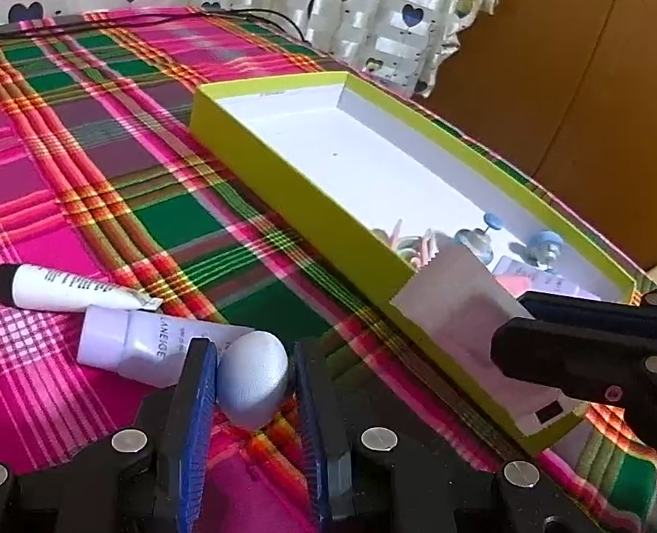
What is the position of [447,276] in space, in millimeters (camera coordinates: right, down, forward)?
(37, 4, 140)

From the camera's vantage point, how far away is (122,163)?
247mm

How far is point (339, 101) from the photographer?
37.9 centimetres

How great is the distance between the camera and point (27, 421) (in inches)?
5.11

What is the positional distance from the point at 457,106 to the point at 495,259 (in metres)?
0.941

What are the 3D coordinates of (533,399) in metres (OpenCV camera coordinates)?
(0.071, 0.046, 0.143)

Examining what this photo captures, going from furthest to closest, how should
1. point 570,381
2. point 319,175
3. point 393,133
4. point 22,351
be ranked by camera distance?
point 393,133, point 319,175, point 22,351, point 570,381

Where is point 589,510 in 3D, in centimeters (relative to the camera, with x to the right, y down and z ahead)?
(12.6, 11.4, 17.0)

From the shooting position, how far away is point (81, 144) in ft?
0.815

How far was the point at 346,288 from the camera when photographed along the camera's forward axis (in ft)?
0.750

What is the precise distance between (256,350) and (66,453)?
0.080m

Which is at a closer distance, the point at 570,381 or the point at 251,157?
the point at 570,381

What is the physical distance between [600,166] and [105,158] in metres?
1.043

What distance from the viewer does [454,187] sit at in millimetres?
336

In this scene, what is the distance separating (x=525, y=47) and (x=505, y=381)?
1.042 metres

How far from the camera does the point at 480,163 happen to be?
31.6 cm

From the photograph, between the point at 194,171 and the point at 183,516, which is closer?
the point at 183,516

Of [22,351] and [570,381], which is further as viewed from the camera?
[22,351]

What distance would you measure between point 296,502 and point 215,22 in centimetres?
54.1

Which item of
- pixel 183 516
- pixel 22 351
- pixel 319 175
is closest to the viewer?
pixel 183 516

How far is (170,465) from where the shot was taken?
0.074 m

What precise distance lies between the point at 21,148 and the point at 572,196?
1.104m

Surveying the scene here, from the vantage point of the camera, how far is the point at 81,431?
13.6cm
